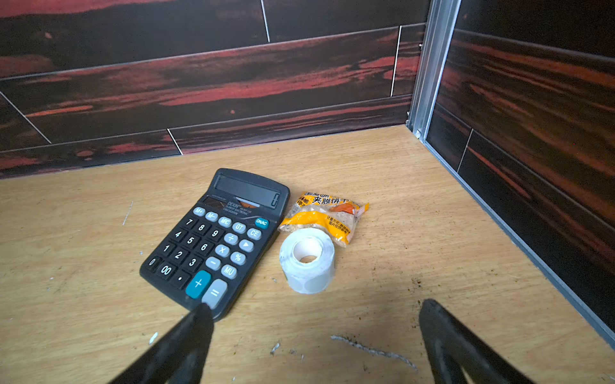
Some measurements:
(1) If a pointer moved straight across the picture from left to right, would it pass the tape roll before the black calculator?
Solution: no
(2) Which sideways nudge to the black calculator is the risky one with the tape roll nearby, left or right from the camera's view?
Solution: right
